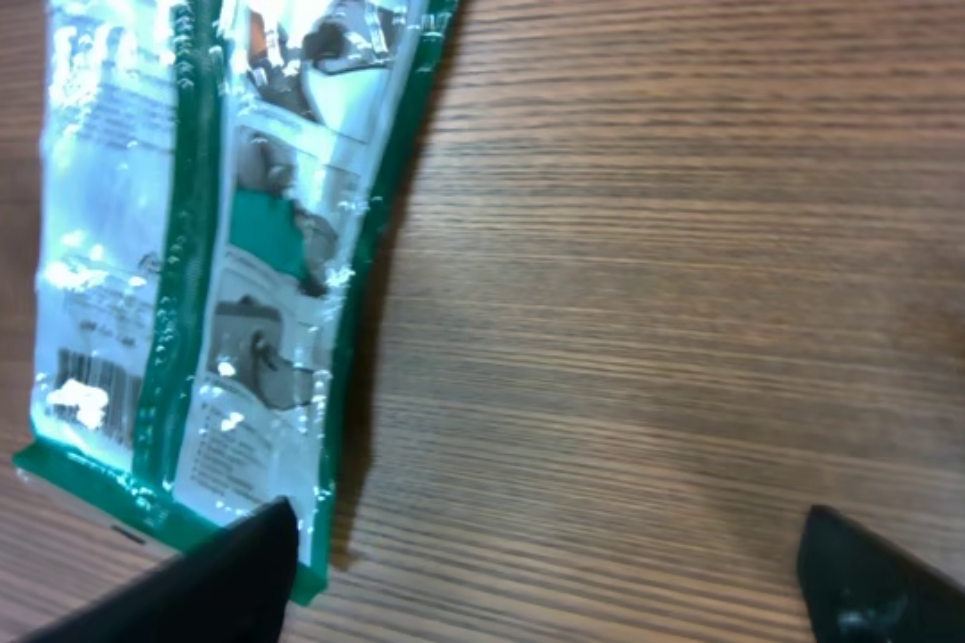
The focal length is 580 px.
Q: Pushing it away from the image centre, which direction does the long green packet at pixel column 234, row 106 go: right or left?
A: left
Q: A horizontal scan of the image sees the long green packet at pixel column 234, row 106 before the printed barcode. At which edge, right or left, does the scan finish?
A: left
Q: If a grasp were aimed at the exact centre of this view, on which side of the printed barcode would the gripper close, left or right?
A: right
